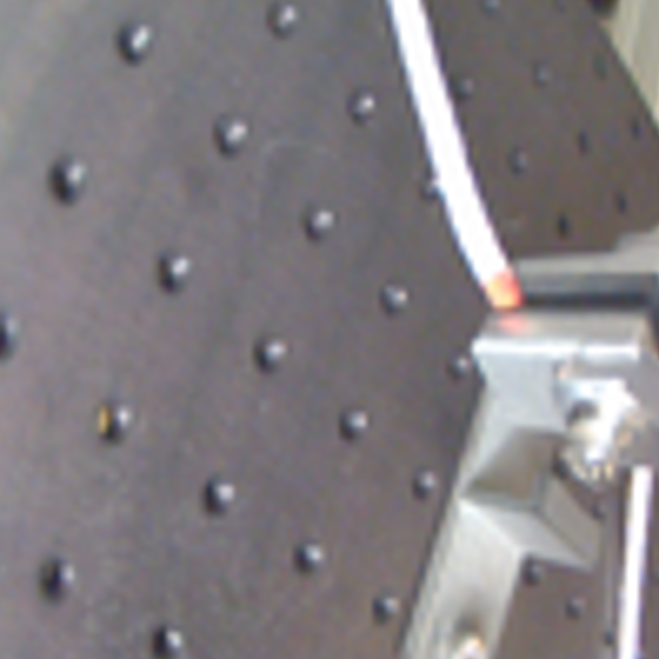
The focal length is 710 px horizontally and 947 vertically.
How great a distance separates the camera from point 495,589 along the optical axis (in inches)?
7.15

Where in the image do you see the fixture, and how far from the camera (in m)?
[502, 515], 0.169 m

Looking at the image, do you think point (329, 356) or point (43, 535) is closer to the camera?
point (43, 535)

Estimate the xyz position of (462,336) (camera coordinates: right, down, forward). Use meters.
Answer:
(0.034, 0.001, 0.179)

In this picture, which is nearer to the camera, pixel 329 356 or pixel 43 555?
pixel 43 555

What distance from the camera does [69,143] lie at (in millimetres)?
124

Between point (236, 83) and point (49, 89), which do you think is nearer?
point (49, 89)

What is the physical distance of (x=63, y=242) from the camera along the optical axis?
12.3 centimetres

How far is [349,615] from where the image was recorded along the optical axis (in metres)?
0.158

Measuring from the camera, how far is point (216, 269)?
0.141 meters

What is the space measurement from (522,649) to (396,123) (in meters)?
0.117

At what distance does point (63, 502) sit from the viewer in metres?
0.123

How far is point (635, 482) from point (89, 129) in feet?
0.624

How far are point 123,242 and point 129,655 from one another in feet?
0.195

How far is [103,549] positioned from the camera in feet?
0.415

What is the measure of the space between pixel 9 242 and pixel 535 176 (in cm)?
14.2

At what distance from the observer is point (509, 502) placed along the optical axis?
161mm

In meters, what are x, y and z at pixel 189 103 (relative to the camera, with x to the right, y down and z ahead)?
(-0.028, -0.034, 0.138)

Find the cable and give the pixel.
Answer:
[442,129]
